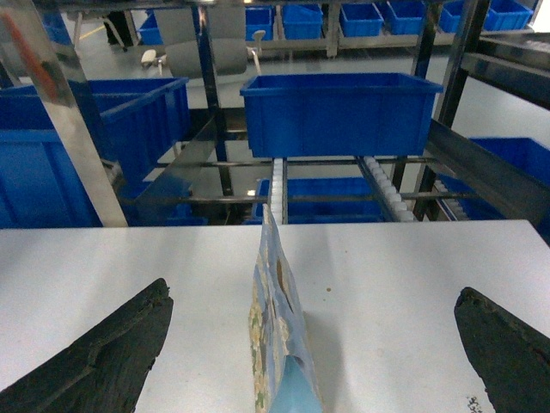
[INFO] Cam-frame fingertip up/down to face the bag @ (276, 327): down
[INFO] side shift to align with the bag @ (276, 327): left: 0.6 inches
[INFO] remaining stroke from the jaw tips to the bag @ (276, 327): 3.0 inches
